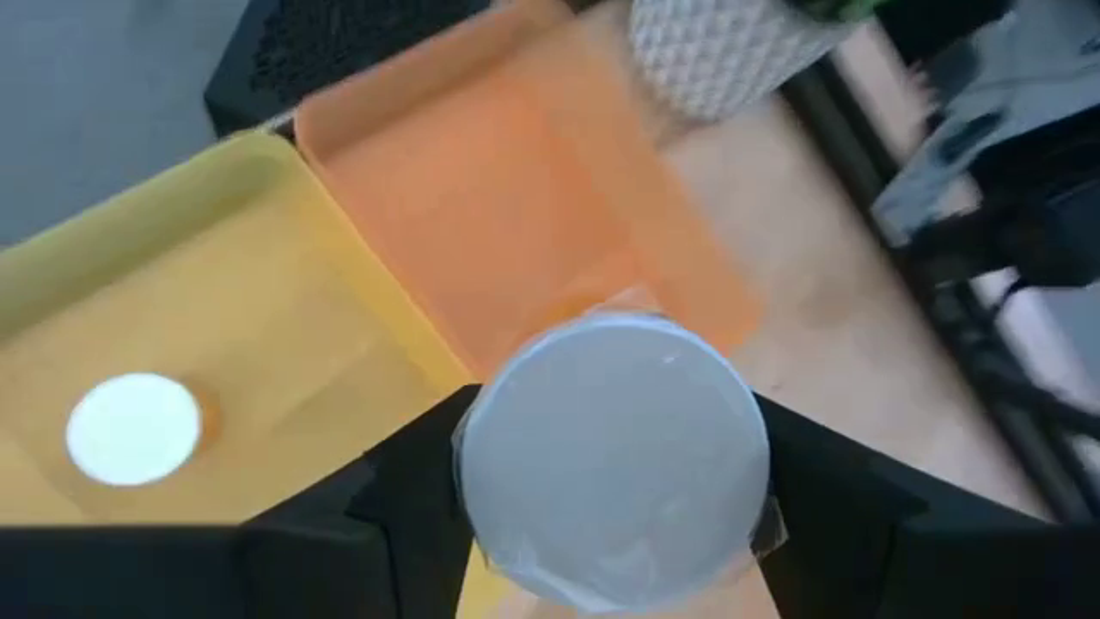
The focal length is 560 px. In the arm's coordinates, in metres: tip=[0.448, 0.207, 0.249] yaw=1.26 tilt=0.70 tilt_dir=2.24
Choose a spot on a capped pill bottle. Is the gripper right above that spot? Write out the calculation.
Capped pill bottle: pixel (612, 451)
Where the gripper would land: (605, 411)
Offset right in the picture ~ -0.014 m
Offset up in the picture ~ -0.006 m
Picture right, in the arm's axes = (cos(yaw), sin(yaw)) = (cos(1.26), sin(1.26)) = (0.306, 0.952)
Picture up, in the arm's axes = (-sin(yaw), cos(yaw)) = (-0.952, 0.306)
Move = offset right * picture right + offset up * picture up = -0.014 * (0.306, 0.952) + (-0.006) * (-0.952, 0.306) = (0.001, -0.015) m
Goal = tip + move = (0.448, 0.207) + (0.001, -0.015) = (0.449, 0.192) m
Length of the move = sqrt(0.001**2 + (-0.015)**2) = 0.015 m
Lined up (within 0.02 m)? 0.015 < 0.02, so yes
